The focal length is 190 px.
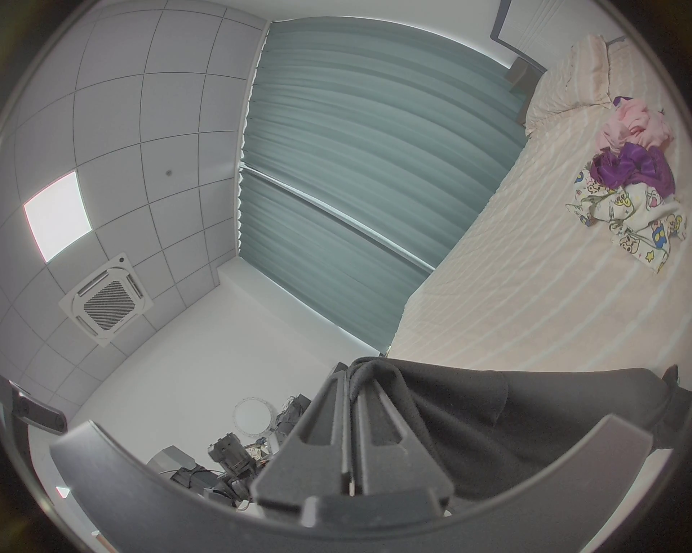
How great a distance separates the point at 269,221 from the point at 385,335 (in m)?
2.156

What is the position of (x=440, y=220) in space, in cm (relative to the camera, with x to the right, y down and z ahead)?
(79.4, -46.8, 143.0)

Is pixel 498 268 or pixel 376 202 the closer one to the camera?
pixel 498 268

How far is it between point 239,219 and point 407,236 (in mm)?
2428

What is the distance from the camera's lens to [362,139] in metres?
1.340

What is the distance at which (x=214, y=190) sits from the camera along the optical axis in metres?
1.912

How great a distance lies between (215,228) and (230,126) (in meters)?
1.361

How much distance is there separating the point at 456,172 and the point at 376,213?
29.95 inches

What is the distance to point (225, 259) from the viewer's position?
279.6 centimetres

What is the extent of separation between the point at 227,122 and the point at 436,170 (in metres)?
2.207

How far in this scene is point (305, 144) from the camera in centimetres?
155.8

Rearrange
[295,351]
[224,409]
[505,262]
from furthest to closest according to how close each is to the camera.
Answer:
1. [295,351]
2. [224,409]
3. [505,262]

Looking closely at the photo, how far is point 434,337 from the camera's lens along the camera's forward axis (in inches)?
29.87

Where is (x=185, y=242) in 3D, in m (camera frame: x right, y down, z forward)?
(-2.043, -0.433, 1.913)

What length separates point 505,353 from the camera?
0.353 meters

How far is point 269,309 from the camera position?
8.540ft

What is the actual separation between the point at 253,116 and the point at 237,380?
3.239 metres

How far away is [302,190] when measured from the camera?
1.840 meters

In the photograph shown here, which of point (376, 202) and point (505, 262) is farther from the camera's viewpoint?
point (376, 202)

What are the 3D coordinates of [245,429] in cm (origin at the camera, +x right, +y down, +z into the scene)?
(-118.6, 181.1, 166.6)

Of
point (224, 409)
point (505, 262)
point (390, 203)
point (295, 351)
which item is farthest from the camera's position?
point (295, 351)

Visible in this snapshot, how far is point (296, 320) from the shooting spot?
2616 mm

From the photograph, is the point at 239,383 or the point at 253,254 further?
the point at 253,254
